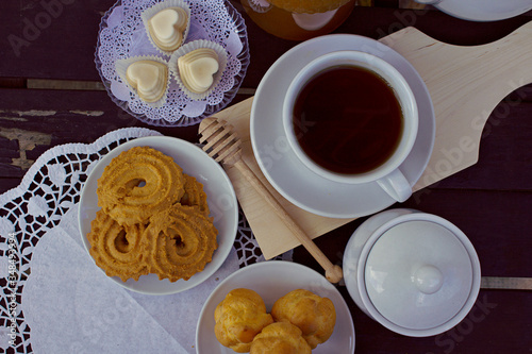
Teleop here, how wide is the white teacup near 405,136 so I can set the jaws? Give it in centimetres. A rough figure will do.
9cm
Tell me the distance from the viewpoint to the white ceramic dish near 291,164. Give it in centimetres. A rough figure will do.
47cm
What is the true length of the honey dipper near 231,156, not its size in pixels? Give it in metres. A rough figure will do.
0.17m
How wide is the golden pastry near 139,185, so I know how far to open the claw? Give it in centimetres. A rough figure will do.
7cm
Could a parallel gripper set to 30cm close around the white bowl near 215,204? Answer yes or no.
yes
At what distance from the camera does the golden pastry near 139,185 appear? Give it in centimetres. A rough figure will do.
52cm
